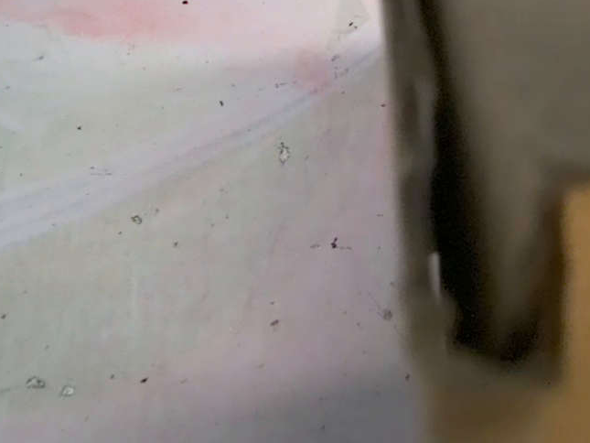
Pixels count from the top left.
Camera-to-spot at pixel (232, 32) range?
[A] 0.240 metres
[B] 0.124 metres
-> A
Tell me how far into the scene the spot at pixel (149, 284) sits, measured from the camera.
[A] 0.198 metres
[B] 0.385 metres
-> A
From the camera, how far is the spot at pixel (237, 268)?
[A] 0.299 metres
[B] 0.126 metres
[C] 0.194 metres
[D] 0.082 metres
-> C
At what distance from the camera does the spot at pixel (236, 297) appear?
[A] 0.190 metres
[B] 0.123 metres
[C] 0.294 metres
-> A
